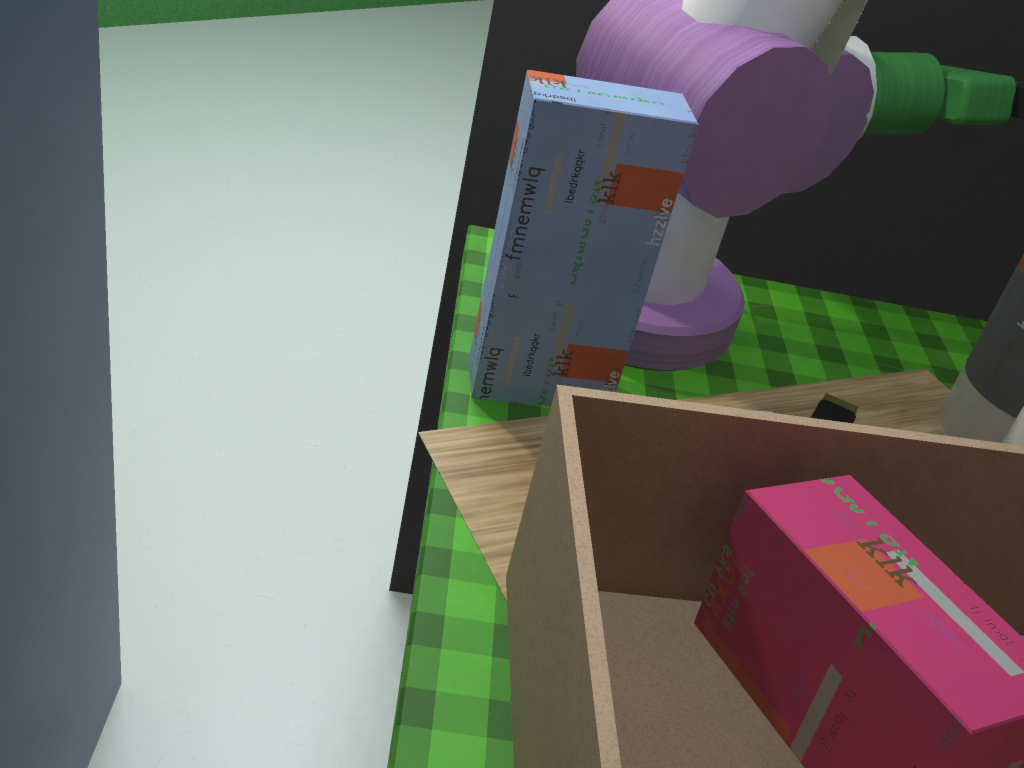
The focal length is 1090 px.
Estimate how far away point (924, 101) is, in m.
0.817
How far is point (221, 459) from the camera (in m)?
1.486
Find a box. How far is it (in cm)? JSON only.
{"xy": [576, 235], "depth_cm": 58.7}
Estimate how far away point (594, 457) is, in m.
0.486
